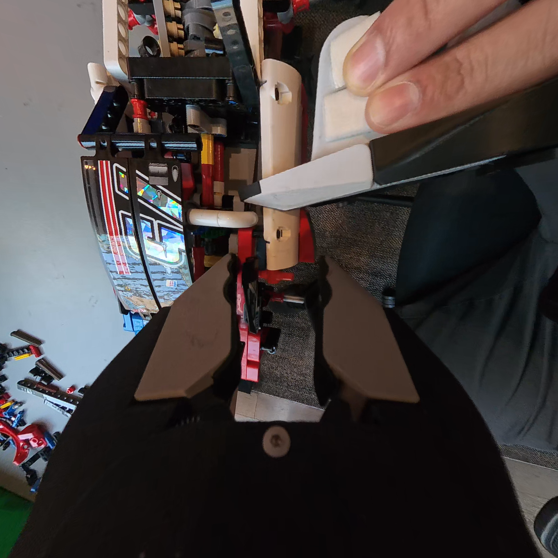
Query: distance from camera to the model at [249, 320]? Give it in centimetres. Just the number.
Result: 14.4
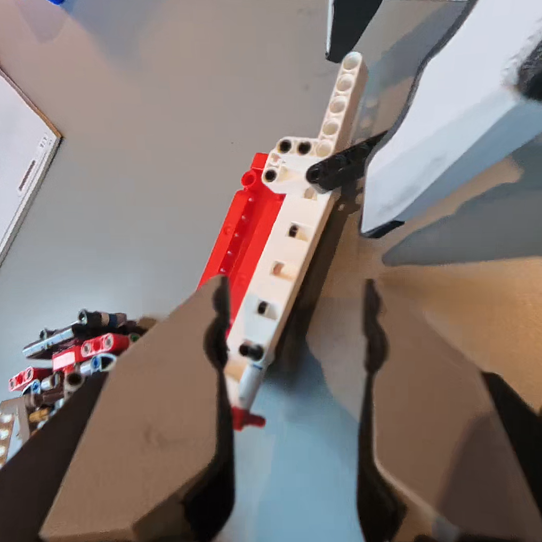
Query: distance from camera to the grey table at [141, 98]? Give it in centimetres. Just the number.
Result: 26.3
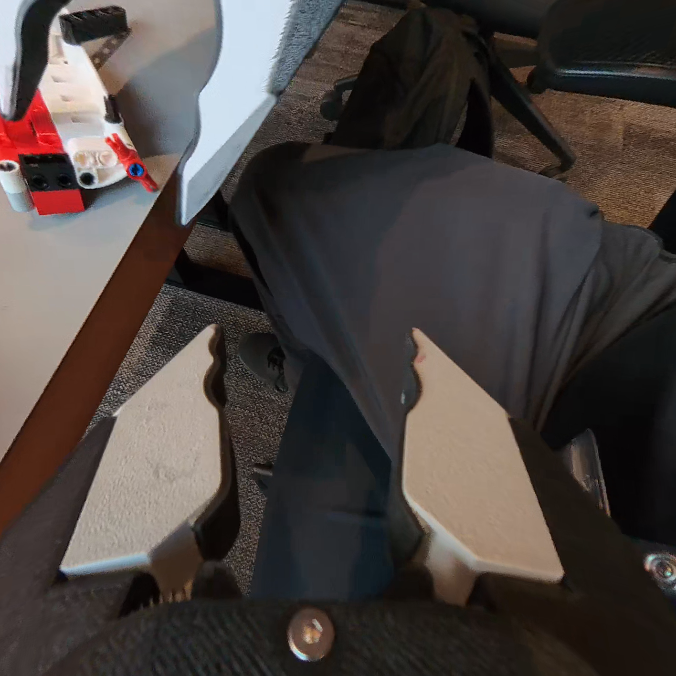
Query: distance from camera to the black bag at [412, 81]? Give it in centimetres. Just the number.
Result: 63.8
